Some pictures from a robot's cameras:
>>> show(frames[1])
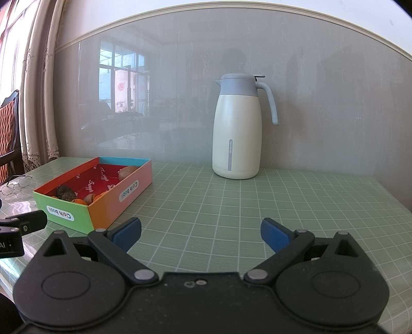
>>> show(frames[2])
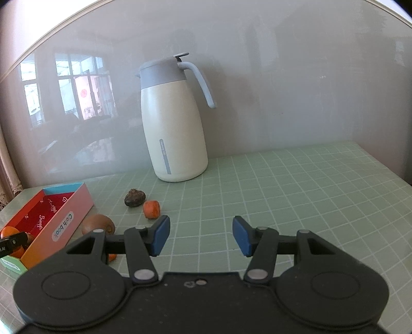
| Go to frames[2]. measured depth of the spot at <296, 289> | 46 millimetres |
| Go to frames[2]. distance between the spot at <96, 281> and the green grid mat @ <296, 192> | 333 millimetres |
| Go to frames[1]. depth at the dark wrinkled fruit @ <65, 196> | 324 millimetres |
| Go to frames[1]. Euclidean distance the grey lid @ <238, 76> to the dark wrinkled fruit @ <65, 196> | 472 millimetres |
